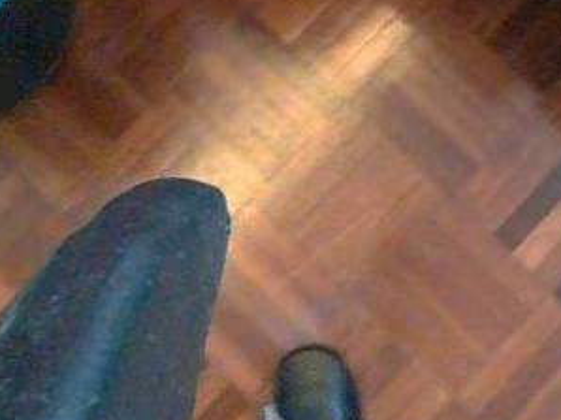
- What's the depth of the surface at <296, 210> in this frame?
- Roughly 66.1 cm
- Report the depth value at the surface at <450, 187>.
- Roughly 64.2 cm
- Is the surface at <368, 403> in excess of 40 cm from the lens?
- Yes
